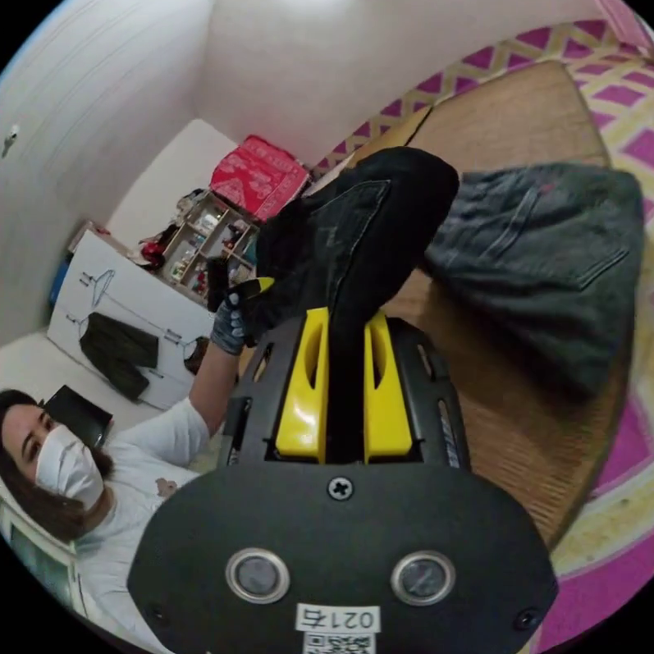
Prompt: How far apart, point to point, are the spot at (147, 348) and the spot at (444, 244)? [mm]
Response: around 3040 millimetres

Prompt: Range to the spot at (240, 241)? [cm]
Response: around 304 centimetres

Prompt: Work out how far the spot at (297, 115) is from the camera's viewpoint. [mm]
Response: around 1881 millimetres

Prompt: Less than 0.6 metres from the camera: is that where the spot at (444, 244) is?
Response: yep

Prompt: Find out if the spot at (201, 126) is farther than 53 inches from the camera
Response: yep

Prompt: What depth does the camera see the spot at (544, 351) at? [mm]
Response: around 186 millimetres

